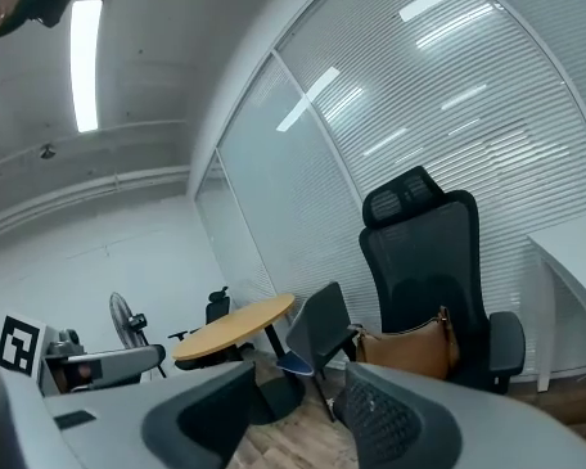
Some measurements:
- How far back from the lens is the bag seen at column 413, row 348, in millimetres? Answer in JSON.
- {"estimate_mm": 474}
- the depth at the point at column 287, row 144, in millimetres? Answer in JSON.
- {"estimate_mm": 1268}
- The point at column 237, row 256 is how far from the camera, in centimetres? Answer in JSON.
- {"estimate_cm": 214.5}
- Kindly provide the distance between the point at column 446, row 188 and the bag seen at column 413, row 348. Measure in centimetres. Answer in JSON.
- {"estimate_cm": 63.7}
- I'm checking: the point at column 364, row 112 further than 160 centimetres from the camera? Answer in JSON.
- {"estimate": false}
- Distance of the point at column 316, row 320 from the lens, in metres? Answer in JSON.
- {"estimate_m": 0.850}
